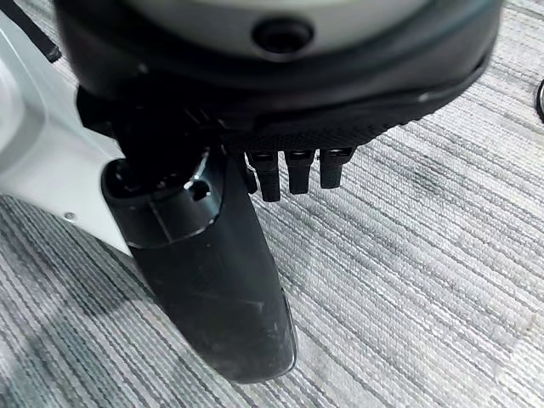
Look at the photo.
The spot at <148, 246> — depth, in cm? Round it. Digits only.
6

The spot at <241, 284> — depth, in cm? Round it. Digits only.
8

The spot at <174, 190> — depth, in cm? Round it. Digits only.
6

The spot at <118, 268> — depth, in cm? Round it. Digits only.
23

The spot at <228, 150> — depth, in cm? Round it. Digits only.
7

